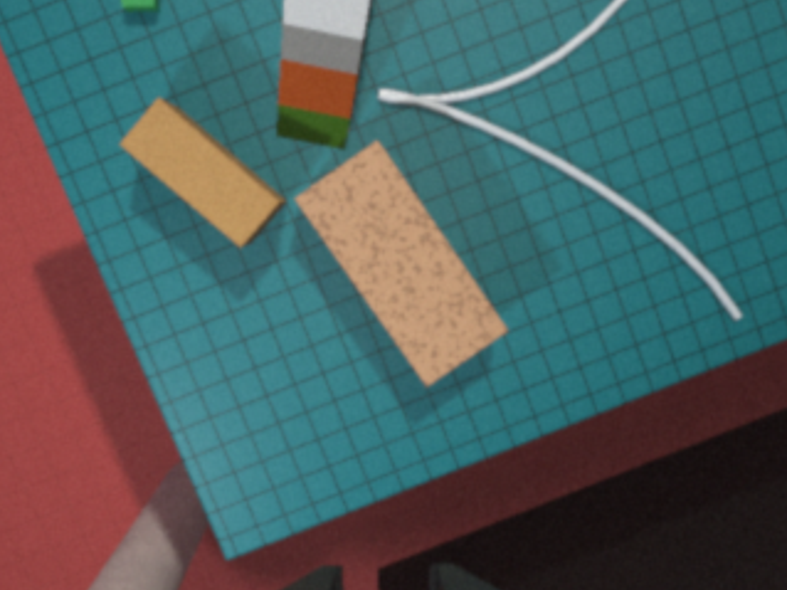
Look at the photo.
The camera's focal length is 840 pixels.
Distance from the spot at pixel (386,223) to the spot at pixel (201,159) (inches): 4.6
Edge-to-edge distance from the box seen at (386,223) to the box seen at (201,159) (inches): 0.3
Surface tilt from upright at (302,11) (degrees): 40
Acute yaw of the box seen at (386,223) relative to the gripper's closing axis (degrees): 56
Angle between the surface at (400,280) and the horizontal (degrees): 0
